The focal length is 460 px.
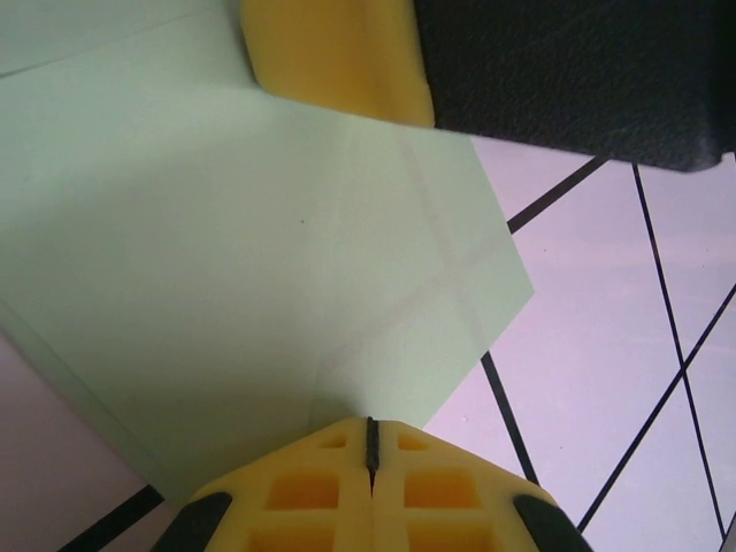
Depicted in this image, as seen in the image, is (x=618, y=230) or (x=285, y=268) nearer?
(x=285, y=268)

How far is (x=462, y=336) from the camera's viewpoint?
113 millimetres

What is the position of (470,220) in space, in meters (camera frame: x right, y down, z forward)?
(0.026, -0.015, 0.114)

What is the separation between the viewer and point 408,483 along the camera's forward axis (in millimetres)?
69

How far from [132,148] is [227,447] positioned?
0.052 metres

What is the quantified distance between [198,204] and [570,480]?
13.6cm

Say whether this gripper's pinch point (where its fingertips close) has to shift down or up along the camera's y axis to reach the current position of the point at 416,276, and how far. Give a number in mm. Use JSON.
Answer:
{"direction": "up", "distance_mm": 35}

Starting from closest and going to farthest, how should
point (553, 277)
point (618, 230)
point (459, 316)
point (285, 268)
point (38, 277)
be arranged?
1. point (38, 277)
2. point (285, 268)
3. point (459, 316)
4. point (553, 277)
5. point (618, 230)

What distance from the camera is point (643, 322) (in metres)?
0.168

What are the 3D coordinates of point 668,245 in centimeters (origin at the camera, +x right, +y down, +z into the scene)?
(12.1, -1.3, 18.0)

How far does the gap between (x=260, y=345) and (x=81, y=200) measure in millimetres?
37

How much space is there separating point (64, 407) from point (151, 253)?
2.6cm

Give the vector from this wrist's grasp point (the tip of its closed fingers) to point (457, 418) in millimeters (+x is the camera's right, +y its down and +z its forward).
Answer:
(21, 0, 19)

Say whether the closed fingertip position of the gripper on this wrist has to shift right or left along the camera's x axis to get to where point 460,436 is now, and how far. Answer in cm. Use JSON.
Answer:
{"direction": "right", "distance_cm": 2.2}

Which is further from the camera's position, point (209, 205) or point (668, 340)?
point (668, 340)

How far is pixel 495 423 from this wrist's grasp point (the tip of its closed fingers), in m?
0.043

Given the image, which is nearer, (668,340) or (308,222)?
(308,222)

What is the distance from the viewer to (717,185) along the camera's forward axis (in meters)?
0.208

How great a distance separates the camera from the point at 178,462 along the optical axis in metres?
0.075

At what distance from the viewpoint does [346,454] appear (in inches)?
2.96

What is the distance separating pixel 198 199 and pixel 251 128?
0.65 inches

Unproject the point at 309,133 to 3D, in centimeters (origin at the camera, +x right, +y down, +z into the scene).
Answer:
(-1.1, -2.8, 8.8)

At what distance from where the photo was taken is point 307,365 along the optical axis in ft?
0.291

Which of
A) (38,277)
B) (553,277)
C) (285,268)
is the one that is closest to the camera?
(38,277)

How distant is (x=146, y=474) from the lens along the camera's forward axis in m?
0.072

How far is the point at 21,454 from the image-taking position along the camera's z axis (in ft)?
0.208

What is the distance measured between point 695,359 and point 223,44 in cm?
21.8
